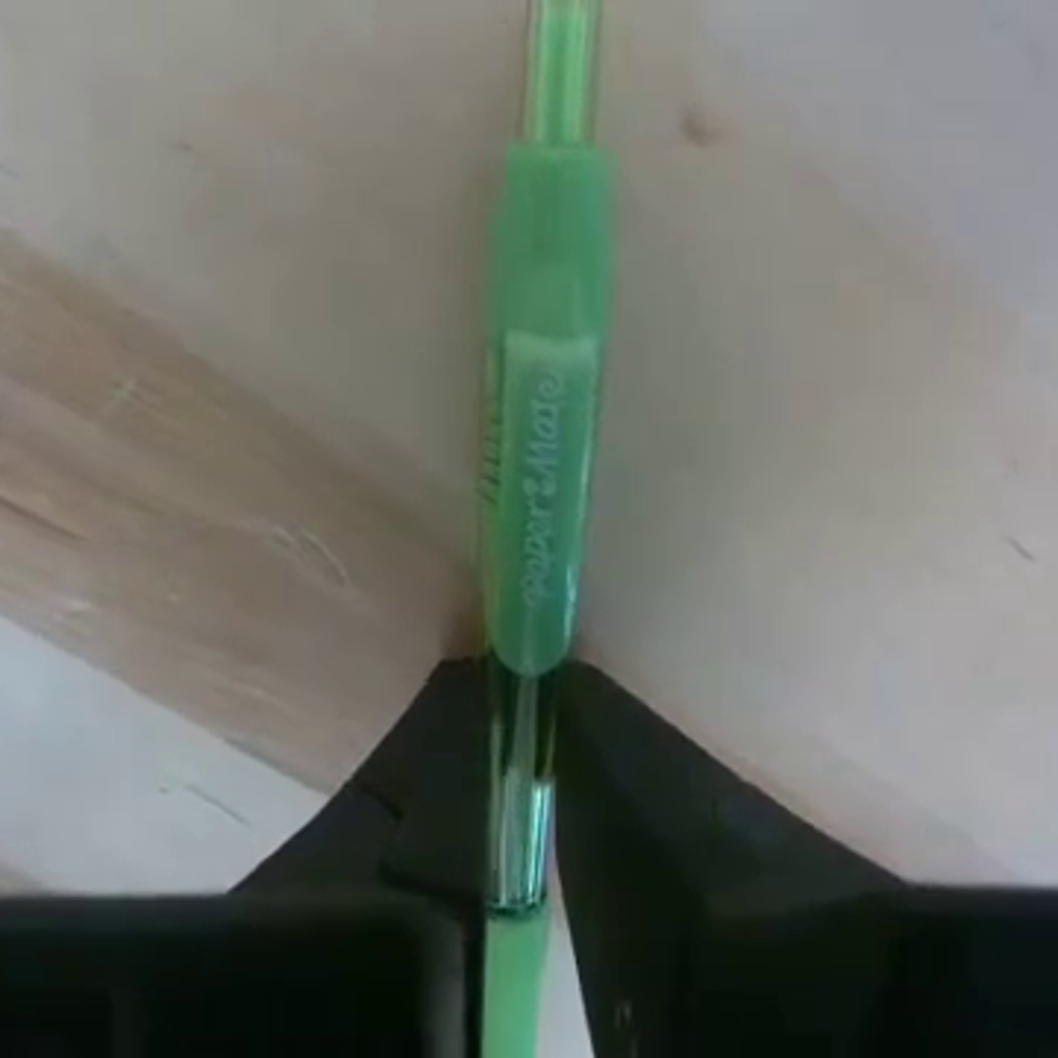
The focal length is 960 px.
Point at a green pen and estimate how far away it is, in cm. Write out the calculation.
Position in the image: (548, 336)
Endpoints: (482, 526), (582, 530)
Span in the image = √((582 - 482)² + (530 - 526)²) = 100 px
Physical span ≈ 1.0 cm
Distance from the camera = focal length · physical span / span in the image = 960 · 1.0 / 100 = 9.6 cm
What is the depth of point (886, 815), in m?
0.121
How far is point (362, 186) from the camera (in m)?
0.088
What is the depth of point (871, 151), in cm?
8.6
